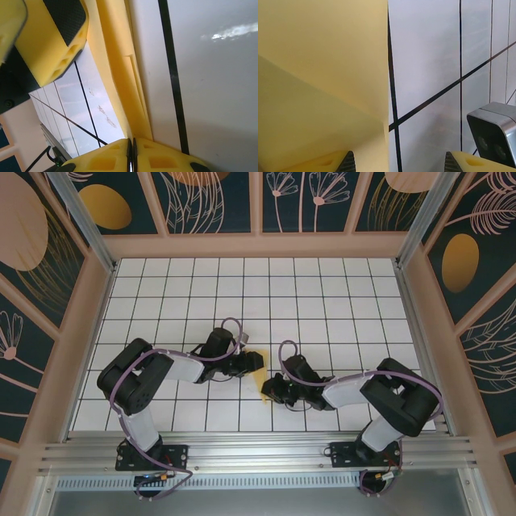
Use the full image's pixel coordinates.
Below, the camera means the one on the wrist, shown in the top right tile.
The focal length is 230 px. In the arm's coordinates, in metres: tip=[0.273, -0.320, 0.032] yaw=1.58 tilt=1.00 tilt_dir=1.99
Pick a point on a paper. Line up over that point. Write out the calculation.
Paper: pixel (300, 72)
Going straight down, the gripper lands at: (363, 148)
Gap right in the image ≈ -0.031 m
Gap up in the image ≈ 0.038 m
Image right, in the arm's axes = (cos(yaw), sin(yaw)) = (cos(1.58), sin(1.58)) = (-0.009, 1.000)
Image up, in the arm's axes = (-sin(yaw), cos(yaw)) = (-1.000, -0.009)
Move = gap right · image right + gap up · image up = -0.031 · (-0.009, 1.000) + 0.038 · (-1.000, -0.009) = (-0.038, -0.031) m
Target = tip + move = (0.273, -0.320) + (-0.038, -0.031) = (0.235, -0.351) m
Distance to move = √((-0.038)² + (-0.031)²) = 0.049 m
Lined up already (within 0.02 m)? 0.049 ≥ 0.02, so no
